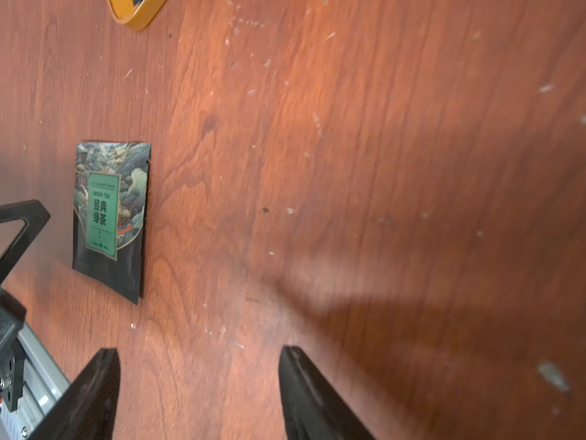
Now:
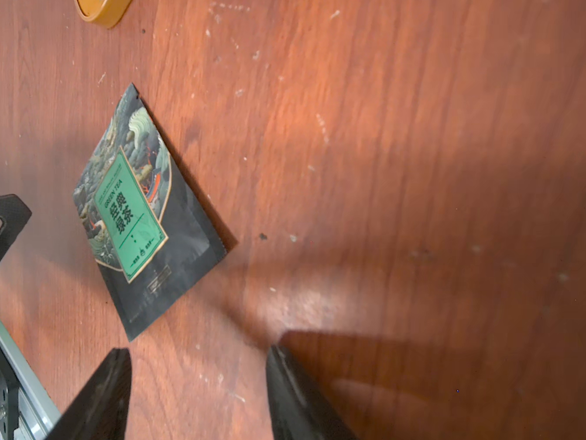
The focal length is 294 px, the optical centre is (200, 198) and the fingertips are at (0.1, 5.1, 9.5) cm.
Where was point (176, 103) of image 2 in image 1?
[196, 99]
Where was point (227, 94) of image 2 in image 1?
[241, 93]
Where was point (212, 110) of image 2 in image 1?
[227, 106]
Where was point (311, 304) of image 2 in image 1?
[302, 264]
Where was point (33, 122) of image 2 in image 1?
[56, 110]
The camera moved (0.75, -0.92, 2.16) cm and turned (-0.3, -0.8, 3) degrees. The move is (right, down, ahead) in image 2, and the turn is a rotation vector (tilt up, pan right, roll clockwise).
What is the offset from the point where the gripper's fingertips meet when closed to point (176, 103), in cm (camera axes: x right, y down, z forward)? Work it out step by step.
Match in image 1: (196, 99)
Lens distortion: small
Corrected for the turn = (196, 99) rotated by (0.3, 0.8, -3) degrees = (195, 98)
Shift in x = 195 - 176 = 19 px
Pixels from centre = 195 - 200 = -5 px
Depth = (focal length × move right - pixels from centre × move ahead) / shift = (294 × 0.75 - (-5) × 2.16) / 19 = (220.5 - (-10.8)) / 19 = 231.3 / 19 = 12.2 cm
Right of the camera ≈ -1.0 cm
Down from the camera ≈ -3.7 cm
Offset = (right, down, depth) - fingertips = (-1.0, -3.7, 12.2) - (0.1, 5.1, 9.5) = (-1.1, -8.8, 2.7) cm
Between the fingers? no
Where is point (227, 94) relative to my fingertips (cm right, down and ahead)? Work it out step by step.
Match in image 1: (241, 93)
Lens distortion: small
Corrected for the turn = (241, 93) rotated by (0.3, 0.8, -3) degrees = (240, 89)
Shift in x = 240 - 227 = 13 px
Pixels from centre = 240 - 200 = 40 px
Depth = (focal length × move right - pixels from centre × move ahead) / shift = (294 × 0.75 - 40 × 2.16) / 13 = (220.5 - 86.4) / 13 = 134.1 / 13 = 10.3 cm
Right of the camera ≈ 0.9 cm
Down from the camera ≈ -3.4 cm
Offset = (right, down, depth) - fingertips = (0.9, -3.4, 10.3) - (0.1, 5.1, 9.5) = (0.8, -8.5, 0.8) cm
Between the fingers? no
